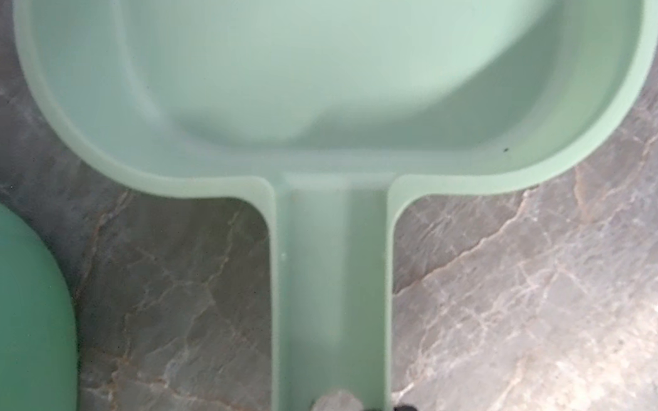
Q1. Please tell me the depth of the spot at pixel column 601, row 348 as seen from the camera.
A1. Approx. 4.7 inches

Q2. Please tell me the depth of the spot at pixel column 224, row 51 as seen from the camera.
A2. Approx. 4.9 inches

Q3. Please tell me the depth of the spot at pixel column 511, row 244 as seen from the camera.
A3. Approx. 4.7 inches

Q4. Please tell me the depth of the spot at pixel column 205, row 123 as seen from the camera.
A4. Approx. 5.0 inches

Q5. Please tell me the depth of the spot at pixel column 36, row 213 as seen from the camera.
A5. Approx. 5.5 inches

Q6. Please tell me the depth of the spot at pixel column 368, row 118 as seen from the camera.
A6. Approx. 4.7 inches

